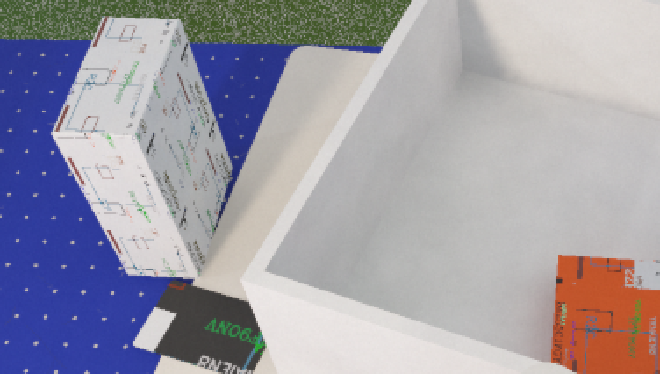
distance the box at [146, 146] to the card at [204, 330]: 14 cm
viewer distance to the point at [229, 134]: 86 cm
the card at [204, 330] observed depth: 75 cm
3D dist the point at [315, 53] to the point at [229, 134]: 10 cm
the box at [146, 146] depth from viewpoint: 67 cm
depth at the point at [125, 144]: 66 cm
camera proximity the point at [553, 355] vs the point at [404, 123]: The point at [553, 355]
the point at [302, 299] vs the point at [543, 206] closest: The point at [302, 299]
